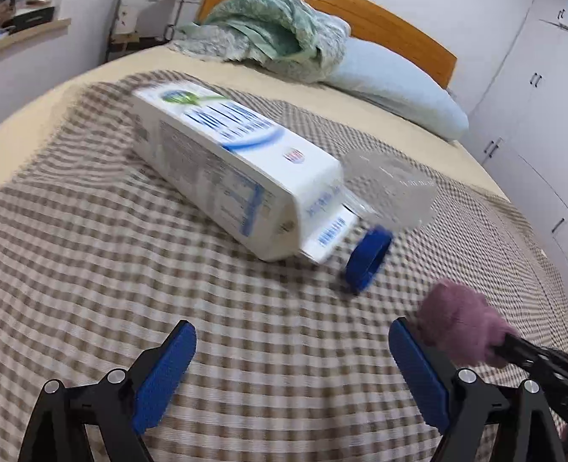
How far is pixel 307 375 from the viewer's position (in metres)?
0.144

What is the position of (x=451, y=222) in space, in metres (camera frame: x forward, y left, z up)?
(0.418, -0.313, 0.022)

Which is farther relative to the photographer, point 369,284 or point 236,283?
point 369,284

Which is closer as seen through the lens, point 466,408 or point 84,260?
point 466,408

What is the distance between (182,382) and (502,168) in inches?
83.95

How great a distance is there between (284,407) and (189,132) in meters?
0.193

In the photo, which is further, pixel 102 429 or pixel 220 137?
pixel 220 137

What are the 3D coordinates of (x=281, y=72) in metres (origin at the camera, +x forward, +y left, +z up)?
(0.775, 0.011, 0.543)

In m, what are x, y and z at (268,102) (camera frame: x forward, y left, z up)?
(0.484, 0.033, 0.260)

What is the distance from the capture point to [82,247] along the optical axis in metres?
0.151

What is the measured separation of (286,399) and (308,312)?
0.066 m

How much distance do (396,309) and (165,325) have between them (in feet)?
0.611

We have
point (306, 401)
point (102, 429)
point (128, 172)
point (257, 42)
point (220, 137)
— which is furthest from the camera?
point (257, 42)

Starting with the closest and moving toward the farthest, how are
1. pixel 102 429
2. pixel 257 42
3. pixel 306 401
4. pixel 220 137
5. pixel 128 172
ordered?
pixel 102 429 → pixel 306 401 → pixel 220 137 → pixel 128 172 → pixel 257 42

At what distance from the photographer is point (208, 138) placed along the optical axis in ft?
0.549

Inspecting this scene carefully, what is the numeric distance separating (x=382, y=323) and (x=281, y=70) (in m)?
0.850

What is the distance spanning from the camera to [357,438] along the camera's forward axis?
0.386 feet

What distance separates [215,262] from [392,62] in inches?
49.54

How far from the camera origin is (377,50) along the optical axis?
0.966 meters

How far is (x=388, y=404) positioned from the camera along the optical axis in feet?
0.459

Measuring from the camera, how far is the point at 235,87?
0.543 metres

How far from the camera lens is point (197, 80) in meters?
0.424

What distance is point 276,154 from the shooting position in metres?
0.175
